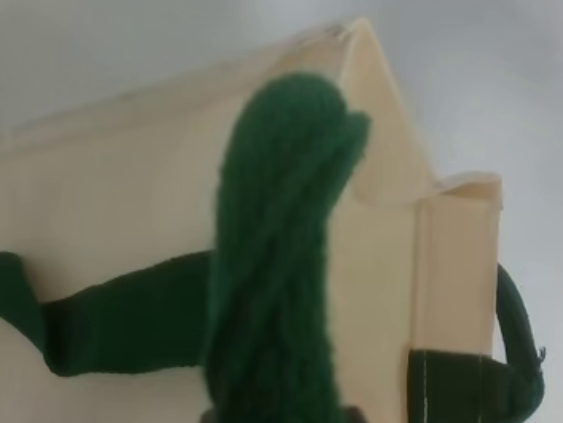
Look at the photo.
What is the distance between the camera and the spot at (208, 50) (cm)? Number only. 51.9
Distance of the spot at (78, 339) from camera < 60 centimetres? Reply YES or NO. YES
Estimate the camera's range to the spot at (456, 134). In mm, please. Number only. 538
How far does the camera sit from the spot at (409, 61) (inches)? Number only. 21.3
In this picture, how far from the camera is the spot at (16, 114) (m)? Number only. 0.490
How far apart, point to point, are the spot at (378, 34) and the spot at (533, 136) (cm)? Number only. 10.4
